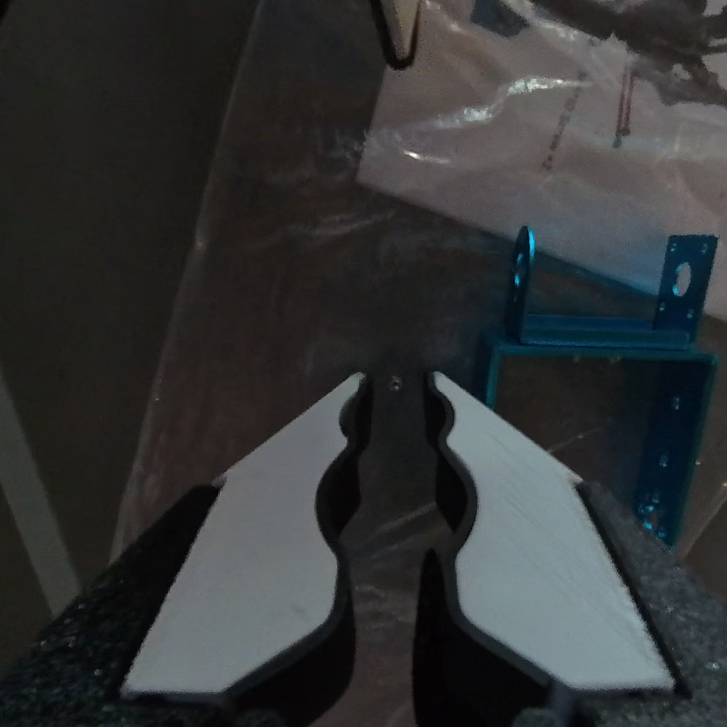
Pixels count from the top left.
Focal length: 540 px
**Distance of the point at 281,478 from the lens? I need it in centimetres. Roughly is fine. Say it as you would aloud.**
ten centimetres

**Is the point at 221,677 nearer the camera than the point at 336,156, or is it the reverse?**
the point at 221,677

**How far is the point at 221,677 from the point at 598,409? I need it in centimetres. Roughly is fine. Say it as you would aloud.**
thirteen centimetres

